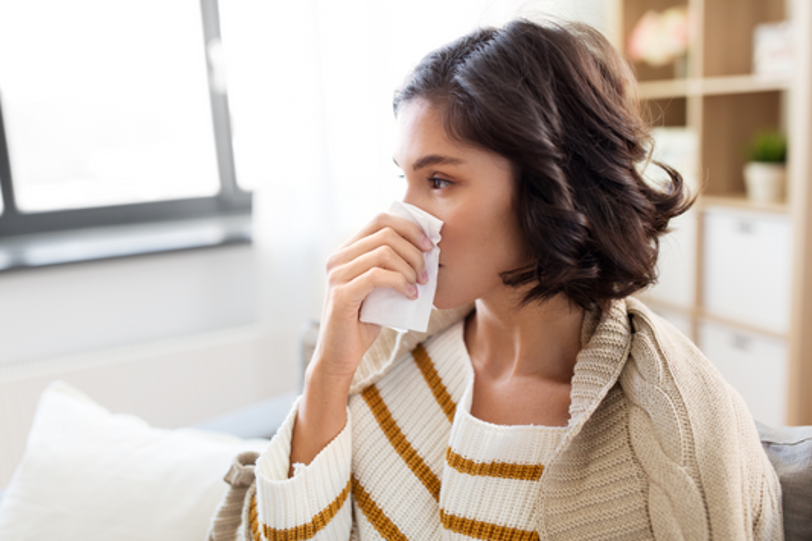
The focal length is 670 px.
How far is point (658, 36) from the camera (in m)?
2.703
